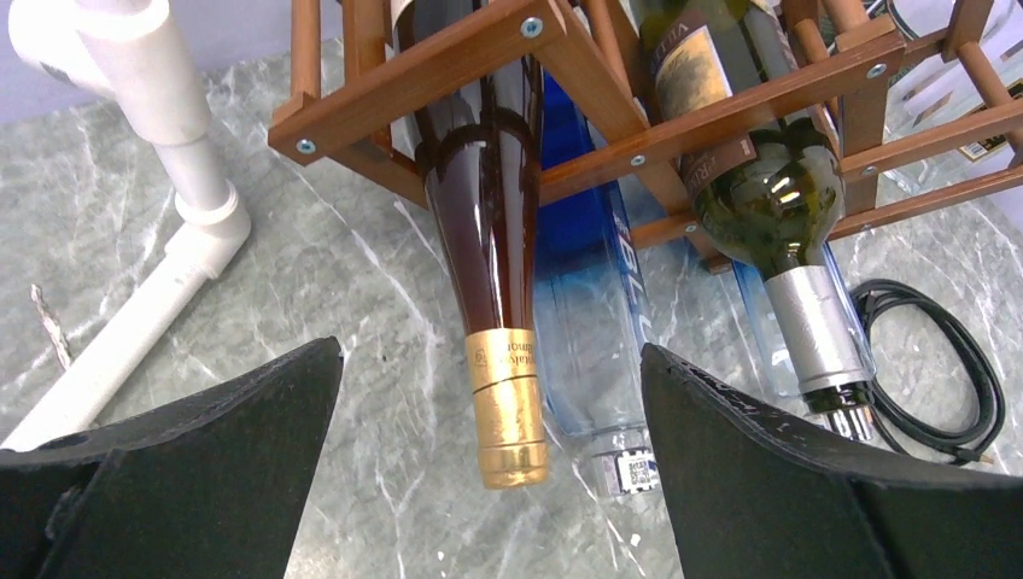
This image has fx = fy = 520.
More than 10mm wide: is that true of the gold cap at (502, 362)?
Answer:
yes
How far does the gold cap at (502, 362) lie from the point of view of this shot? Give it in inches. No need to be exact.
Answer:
Depth: 8in.
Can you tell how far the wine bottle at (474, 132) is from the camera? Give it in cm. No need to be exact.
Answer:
That's 23cm.
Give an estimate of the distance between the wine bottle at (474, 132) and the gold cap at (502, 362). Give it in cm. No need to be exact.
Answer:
approx 10cm
